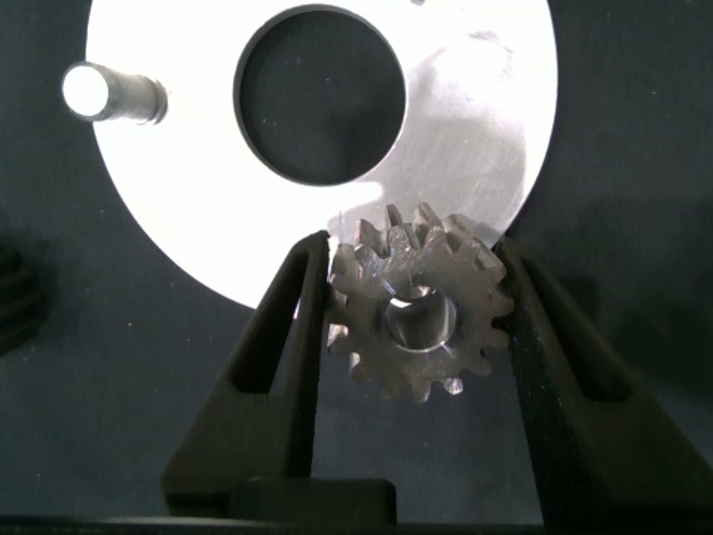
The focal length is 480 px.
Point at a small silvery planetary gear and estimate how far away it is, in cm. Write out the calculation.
Pixel: (421, 297)
Opposite edges: (408, 385), (433, 211)
Apparent size = sqrt((433 - 408)^2 + (385 - 211)^2) = 176 px
Real size ≈ 4.0 cm
Depth = focal length * real size / apparent size = 480 * 4.0 / 176 = 10.9 cm
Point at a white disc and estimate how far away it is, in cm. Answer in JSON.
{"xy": [223, 213], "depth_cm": 15.0}
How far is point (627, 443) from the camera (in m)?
0.07
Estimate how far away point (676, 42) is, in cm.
14.0
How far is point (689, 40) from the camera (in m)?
0.14
